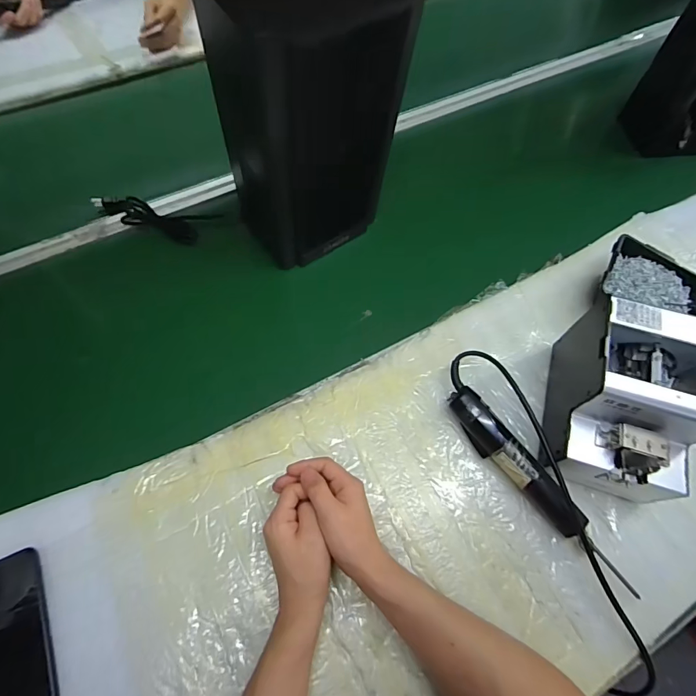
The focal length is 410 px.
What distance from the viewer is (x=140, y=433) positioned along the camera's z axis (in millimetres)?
736

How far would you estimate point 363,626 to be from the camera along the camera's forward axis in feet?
1.43

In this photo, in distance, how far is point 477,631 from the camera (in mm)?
378

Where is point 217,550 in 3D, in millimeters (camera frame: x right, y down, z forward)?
(-148, 231, 465)

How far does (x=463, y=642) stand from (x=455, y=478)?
17.0 centimetres

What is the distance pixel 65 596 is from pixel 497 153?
0.90 meters

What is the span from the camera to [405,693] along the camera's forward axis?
408 millimetres

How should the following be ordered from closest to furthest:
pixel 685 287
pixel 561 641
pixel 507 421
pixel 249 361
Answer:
pixel 561 641, pixel 507 421, pixel 685 287, pixel 249 361

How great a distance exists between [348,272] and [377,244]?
3.05 inches

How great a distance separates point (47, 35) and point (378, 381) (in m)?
1.17

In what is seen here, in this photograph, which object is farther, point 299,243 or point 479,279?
point 479,279

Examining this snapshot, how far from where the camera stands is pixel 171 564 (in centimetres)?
45.9

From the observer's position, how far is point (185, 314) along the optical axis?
772 millimetres

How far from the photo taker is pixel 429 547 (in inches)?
18.38

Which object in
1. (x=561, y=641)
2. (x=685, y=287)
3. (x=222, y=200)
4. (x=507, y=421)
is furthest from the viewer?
(x=222, y=200)

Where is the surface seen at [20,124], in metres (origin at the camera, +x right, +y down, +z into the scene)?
(-0.689, -0.469, 0.859)

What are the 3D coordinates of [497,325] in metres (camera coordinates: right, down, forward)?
(0.216, -0.032, 0.591)

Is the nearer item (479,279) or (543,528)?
(543,528)

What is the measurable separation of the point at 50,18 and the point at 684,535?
161.8cm

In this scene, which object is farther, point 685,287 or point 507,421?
point 685,287

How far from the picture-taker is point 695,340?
428 millimetres

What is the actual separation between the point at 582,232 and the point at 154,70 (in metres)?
0.94

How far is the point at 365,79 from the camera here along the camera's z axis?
0.44 meters
